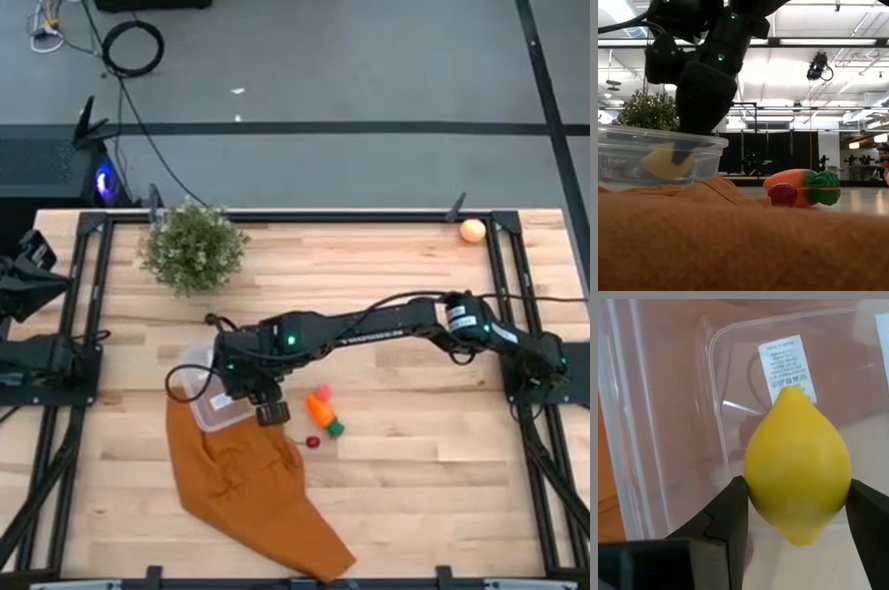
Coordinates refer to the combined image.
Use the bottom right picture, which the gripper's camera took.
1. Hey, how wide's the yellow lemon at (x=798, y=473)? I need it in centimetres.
Approximately 4.4 centimetres.
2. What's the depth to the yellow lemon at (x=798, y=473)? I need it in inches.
3.6 inches or so.
